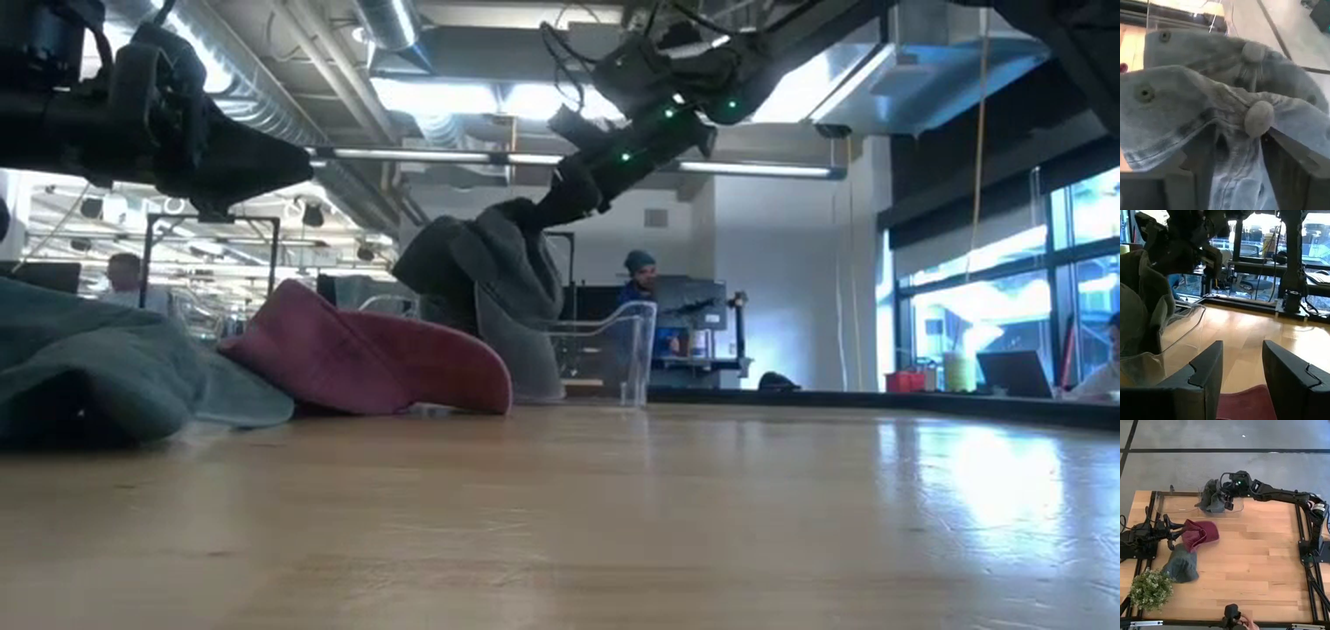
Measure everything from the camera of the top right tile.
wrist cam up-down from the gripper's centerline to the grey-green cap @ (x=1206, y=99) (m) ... 0.024 up
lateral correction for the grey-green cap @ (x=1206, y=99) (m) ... 0.016 left
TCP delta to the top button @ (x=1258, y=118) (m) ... 0.010 right / 0.018 up / 0.013 back
